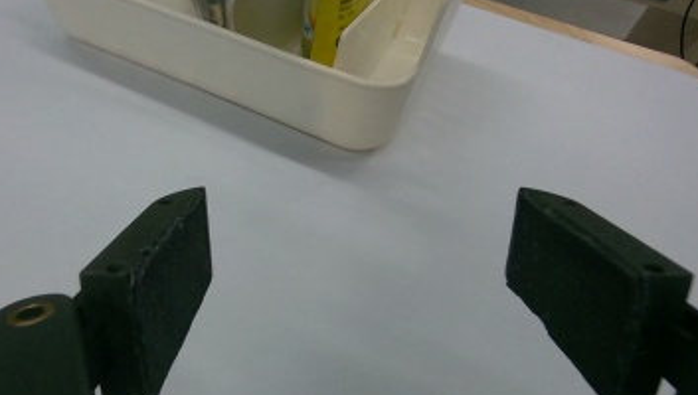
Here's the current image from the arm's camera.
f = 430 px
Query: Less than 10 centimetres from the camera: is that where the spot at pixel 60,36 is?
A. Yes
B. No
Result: B
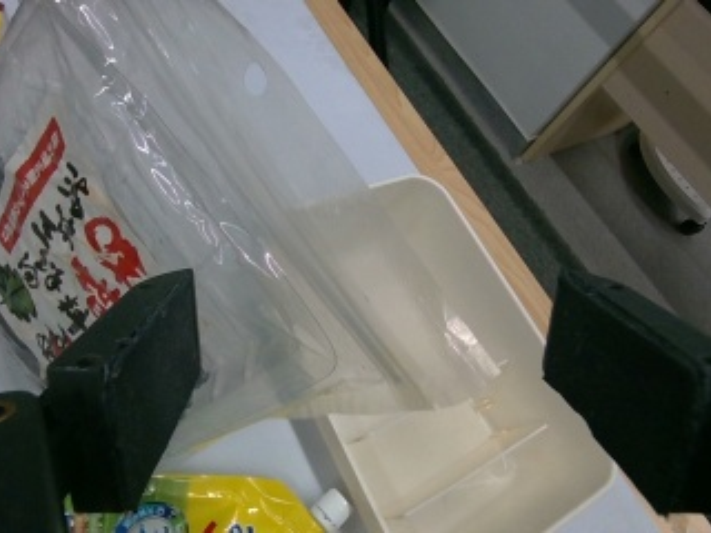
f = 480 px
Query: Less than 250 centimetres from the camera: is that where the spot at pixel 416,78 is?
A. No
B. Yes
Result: B
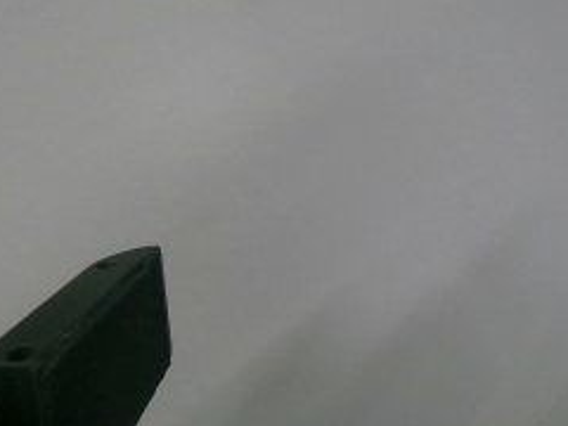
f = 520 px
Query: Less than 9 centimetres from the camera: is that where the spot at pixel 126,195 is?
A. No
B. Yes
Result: A
